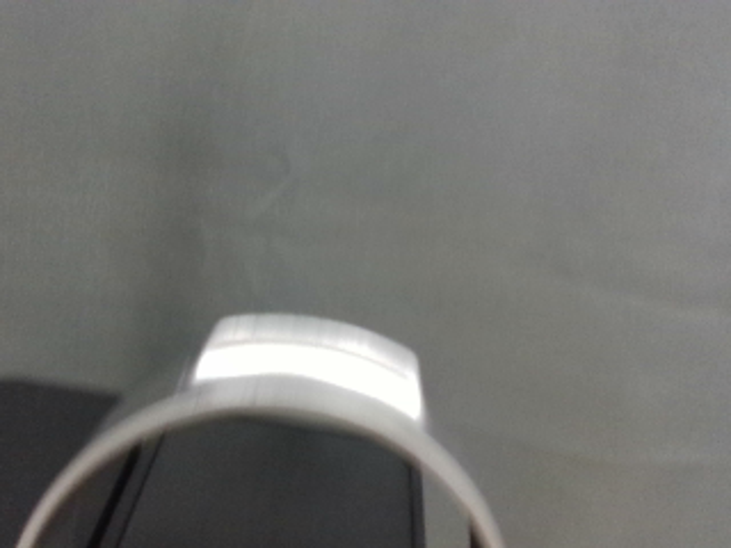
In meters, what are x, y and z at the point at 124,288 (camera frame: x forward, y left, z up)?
(0.453, 0.163, -0.010)

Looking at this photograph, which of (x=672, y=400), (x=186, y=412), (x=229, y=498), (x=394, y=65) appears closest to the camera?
(x=186, y=412)

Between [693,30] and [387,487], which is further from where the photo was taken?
[693,30]

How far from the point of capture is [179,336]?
461 millimetres

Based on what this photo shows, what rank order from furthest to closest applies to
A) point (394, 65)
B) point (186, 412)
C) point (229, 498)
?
point (394, 65), point (229, 498), point (186, 412)

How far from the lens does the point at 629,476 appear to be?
1.758 feet

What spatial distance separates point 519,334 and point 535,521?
6.21 inches

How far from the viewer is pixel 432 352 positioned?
0.494 m

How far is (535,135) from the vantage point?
0.443m

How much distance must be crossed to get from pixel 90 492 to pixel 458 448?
0.311 meters

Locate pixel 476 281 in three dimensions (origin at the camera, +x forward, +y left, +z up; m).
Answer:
(0.477, -0.068, -0.006)

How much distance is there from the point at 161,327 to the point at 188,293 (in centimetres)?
3.2

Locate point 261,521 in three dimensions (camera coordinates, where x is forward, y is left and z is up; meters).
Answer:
(0.273, 0.045, -0.096)

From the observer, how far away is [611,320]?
49.2cm

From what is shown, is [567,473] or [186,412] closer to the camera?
[186,412]

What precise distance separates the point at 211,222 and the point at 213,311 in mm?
59

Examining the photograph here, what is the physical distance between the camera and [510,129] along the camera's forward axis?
0.439 metres

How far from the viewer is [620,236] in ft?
1.543

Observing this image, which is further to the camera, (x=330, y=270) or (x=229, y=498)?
(x=330, y=270)

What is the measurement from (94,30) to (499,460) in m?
0.395

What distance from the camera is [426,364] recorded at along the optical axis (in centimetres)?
49.7

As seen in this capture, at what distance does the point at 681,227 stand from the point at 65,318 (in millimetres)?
411

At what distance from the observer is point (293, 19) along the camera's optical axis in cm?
39.8
